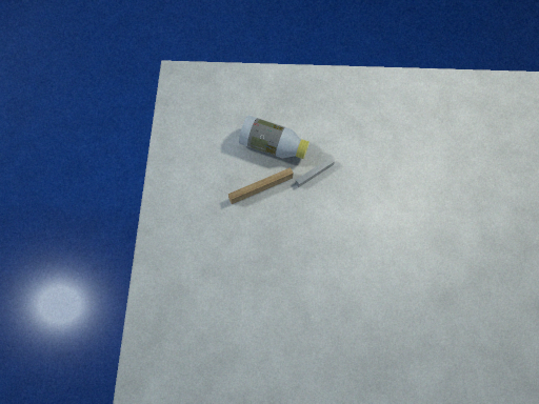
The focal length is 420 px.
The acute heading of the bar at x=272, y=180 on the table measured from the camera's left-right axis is 26°.
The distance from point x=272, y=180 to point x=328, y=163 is 4 in.
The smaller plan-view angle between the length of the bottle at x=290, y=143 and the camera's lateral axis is 20°.
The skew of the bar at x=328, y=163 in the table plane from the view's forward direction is 50°.
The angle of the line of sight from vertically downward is 24°.
